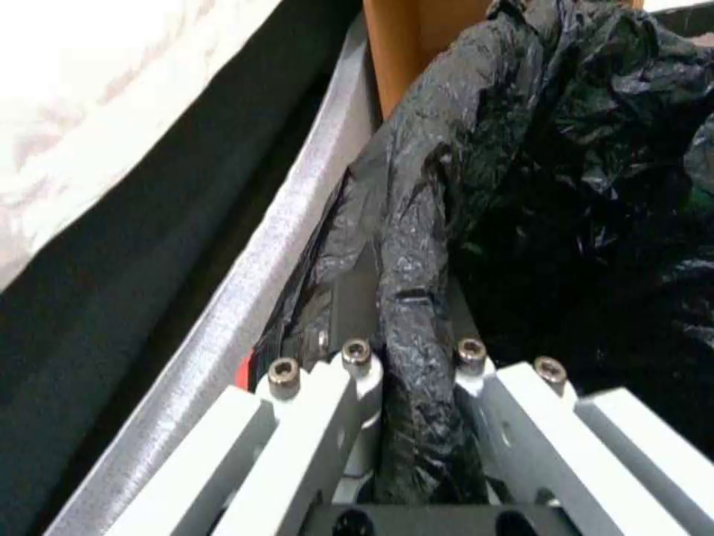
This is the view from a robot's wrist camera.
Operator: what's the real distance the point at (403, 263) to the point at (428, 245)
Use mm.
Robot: 9 mm
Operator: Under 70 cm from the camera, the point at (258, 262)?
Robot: Yes
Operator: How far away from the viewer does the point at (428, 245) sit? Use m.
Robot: 0.107 m
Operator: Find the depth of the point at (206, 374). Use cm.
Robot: 34.7 cm
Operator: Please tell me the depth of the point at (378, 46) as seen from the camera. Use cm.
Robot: 64.1 cm
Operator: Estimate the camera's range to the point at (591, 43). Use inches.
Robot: 5.8 in
